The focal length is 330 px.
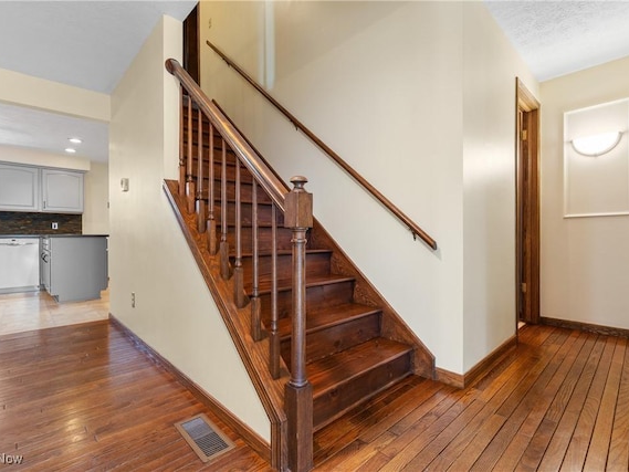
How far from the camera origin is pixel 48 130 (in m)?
4.38

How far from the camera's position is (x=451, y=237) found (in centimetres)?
194

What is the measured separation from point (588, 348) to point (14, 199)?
774cm

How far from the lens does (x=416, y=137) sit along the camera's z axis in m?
2.07

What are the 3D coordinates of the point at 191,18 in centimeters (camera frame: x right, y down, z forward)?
(-160, -283, 427)

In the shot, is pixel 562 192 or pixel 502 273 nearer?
pixel 502 273

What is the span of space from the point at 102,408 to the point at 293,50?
297 centimetres

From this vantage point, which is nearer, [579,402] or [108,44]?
[579,402]

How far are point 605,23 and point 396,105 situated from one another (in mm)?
1705

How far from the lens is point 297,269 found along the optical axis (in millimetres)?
1258

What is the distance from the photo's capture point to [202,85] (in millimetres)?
4124

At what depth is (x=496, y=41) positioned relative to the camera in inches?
91.0

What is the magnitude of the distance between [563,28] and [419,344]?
251cm

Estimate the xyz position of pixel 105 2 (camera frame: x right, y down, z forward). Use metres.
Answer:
(-1.35, -1.51, 2.12)

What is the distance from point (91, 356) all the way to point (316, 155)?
2.30 metres

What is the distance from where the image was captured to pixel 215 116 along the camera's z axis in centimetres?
177

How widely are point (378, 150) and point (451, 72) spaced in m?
0.62

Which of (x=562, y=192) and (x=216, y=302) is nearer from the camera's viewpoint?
(x=216, y=302)

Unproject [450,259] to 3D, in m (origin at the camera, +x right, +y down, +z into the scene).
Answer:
(0.81, 0.14, 1.95)

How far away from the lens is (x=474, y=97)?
2.03 metres

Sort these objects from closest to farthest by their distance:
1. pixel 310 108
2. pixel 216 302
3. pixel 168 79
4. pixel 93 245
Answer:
pixel 216 302 < pixel 168 79 < pixel 310 108 < pixel 93 245

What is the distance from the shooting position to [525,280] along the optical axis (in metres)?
3.36

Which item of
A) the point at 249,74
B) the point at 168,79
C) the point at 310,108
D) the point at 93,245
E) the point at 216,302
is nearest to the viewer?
the point at 216,302
